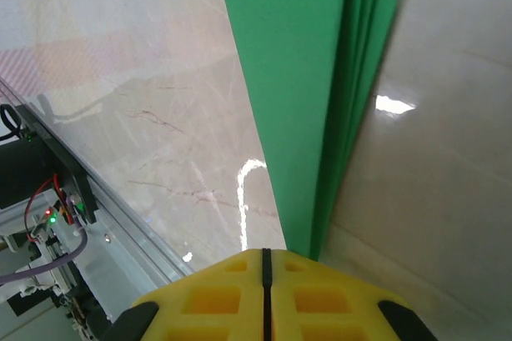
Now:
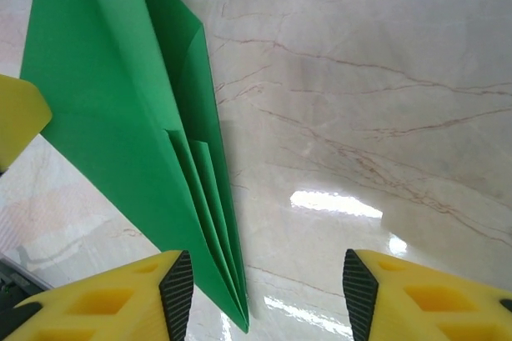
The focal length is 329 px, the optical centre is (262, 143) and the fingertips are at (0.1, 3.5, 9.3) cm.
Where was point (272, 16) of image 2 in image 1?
out of view
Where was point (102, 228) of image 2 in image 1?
[117, 101]
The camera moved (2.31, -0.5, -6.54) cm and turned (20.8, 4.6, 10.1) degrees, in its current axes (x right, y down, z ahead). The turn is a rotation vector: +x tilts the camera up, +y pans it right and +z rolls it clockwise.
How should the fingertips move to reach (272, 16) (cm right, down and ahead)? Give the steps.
Same point in image 1: out of view, so can't triangulate
Estimated depth ≈ 10.8 cm
Right of the camera = (x - centre x) · depth / focal length = (272 - 262) · 10.8 / 329 = 0.3 cm
Down from the camera = (y - centre y) · depth / focal length = (16 - 143) · 10.8 / 329 = -4.2 cm
Offset = (right, down, depth) - fingertips = (0.3, -4.2, 10.8) - (0.1, 3.5, 9.3) = (0.2, -7.7, 1.5) cm
Is that point where the fingertips would close? no
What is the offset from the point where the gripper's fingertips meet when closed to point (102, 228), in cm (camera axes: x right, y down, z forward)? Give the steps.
Same point in image 1: (117, 101)
Lens distortion: small
Without the rotation = (117, 101) rotated by (-20.8, -4.6, -10.1) degrees = (84, 254)
Parallax in y = 254 - 228 = 26 px
Pixels from centre = 254 - 143 = 111 px
Depth = (focal length · move down - pixels from centre · move ahead) / parallax = (329 · (-0.5) - 111 · (-6.54)) / 26 = (-164.5 - (-725.94)) / 26 = 561.44 / 26 = 21.6 cm
Right of the camera ≈ -10.6 cm
Down from the camera ≈ 5.7 cm
Offset = (right, down, depth) - fingertips = (-10.6, 5.7, 21.6) - (0.1, 3.5, 9.3) = (-10.7, 2.2, 12.3) cm
Is that point where the fingertips would close? no
